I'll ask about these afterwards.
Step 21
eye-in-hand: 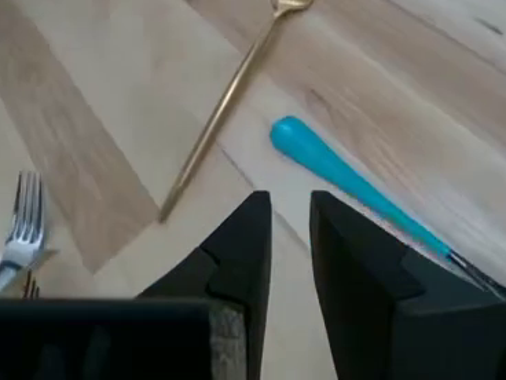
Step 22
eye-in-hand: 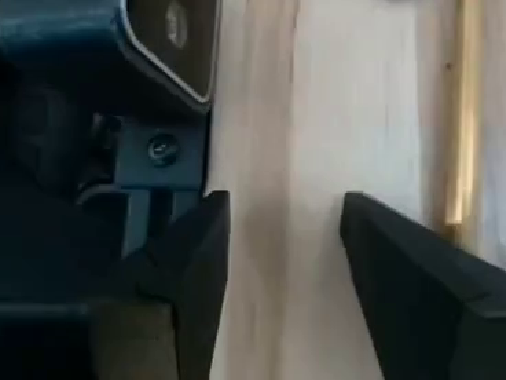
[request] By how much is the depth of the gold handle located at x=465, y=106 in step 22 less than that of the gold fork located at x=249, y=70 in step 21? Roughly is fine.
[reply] 15 centimeters.
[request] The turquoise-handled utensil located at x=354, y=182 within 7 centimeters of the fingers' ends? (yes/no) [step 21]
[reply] No.
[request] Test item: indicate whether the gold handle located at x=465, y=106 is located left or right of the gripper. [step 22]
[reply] Right.
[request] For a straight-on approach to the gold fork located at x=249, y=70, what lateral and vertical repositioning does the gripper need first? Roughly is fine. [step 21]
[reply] Left 1 centimeter, then up 0 centimeters.
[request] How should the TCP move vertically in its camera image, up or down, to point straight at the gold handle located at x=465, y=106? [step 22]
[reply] Up.
